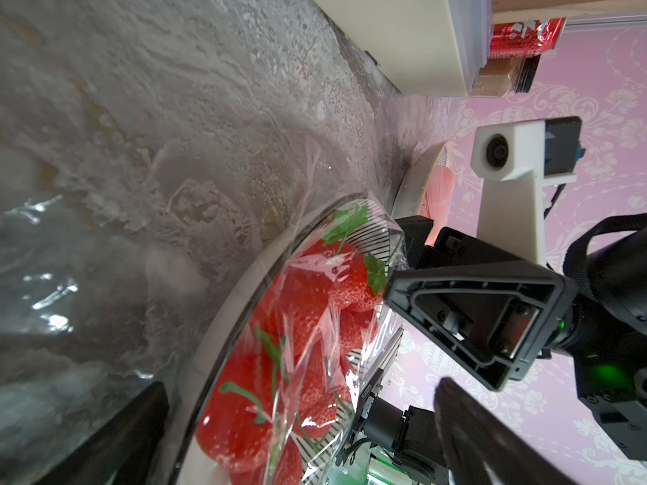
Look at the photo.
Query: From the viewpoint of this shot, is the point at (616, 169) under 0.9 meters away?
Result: Yes
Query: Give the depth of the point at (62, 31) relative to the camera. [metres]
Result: 0.057
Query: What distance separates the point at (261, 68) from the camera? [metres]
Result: 0.111
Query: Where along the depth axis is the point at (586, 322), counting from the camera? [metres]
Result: 0.202
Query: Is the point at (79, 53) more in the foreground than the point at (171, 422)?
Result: Yes
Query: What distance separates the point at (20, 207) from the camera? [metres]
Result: 0.059
